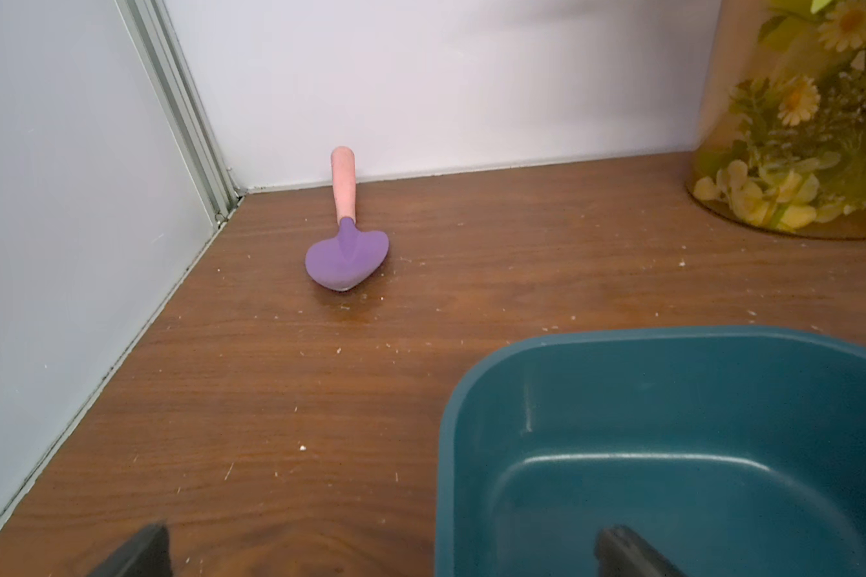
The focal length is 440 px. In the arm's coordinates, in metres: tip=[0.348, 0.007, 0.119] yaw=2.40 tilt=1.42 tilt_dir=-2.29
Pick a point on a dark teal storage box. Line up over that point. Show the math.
Dark teal storage box: pixel (795, 465)
Going straight down, the gripper lands: below the picture
Offset right in the picture ≈ 0.166 m
Offset up in the picture ≈ 0.061 m
Picture right, in the arm's axes = (cos(yaw), sin(yaw)) = (cos(2.40), sin(2.40)) = (-0.737, 0.675)
Picture up, in the arm's axes = (-sin(yaw), cos(yaw)) = (-0.675, -0.737)
Move = offset right × picture right + offset up × picture up = 0.166 × (-0.737, 0.675) + 0.061 × (-0.675, -0.737) = (-0.164, 0.067) m
New position = tip + move = (0.348, 0.007) + (-0.164, 0.067) = (0.184, 0.074) m
Length of the move = √((-0.164)² + 0.067²) = 0.177 m
Lined up to begin with (within 0.02 m)? 0.177 ≥ 0.02, so no
